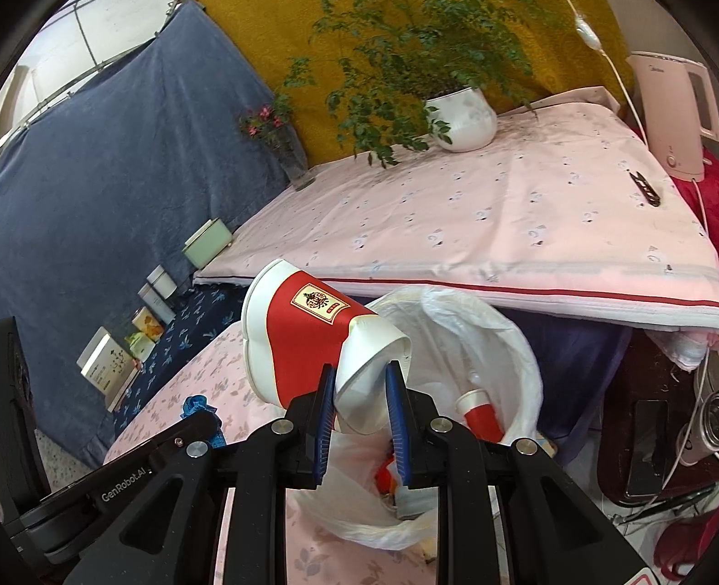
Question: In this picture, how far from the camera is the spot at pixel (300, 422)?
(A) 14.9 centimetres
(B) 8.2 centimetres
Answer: (B) 8.2 centimetres

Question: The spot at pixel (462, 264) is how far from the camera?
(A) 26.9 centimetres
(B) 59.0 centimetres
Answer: (A) 26.9 centimetres

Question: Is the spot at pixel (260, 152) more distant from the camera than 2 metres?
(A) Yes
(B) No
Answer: (B) No

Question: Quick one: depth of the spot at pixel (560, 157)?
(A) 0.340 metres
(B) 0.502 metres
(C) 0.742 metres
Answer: (A) 0.340 metres

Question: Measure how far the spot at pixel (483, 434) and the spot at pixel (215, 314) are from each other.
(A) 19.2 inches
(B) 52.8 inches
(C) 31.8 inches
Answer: (C) 31.8 inches

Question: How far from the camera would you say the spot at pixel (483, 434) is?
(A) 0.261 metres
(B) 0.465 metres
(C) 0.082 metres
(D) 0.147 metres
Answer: (A) 0.261 metres

